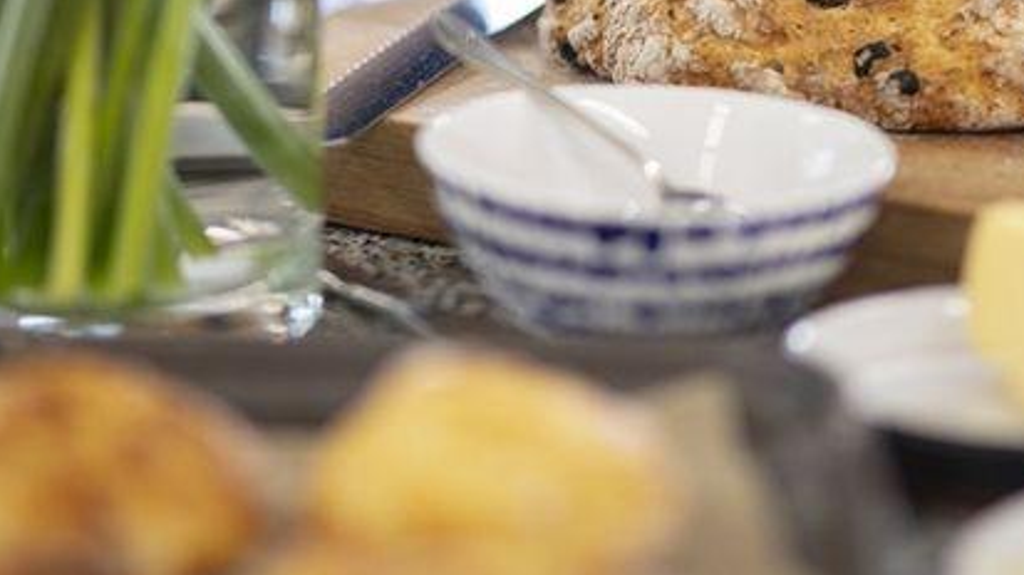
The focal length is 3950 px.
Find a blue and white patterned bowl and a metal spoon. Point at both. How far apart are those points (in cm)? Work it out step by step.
Blue and white patterned bowl: pixel (616, 229), depth ≈ 96.5 cm
Metal spoon: pixel (569, 110), depth ≈ 105.0 cm
Offset across the image ≈ 3.1 cm
Depth offset = 105.0 − 96.5 = 8.5 cm
Distance = √(offset across the image² + depth offset²) = √(3.1² + 8.5²) = 9.0 cm
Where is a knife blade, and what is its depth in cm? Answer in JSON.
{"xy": [474, 8], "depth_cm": 122.2}
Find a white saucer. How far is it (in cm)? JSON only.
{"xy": [963, 390], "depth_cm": 93.7}
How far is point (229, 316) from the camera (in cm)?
99.8
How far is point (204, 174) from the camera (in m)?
0.999
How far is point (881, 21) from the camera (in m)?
1.136
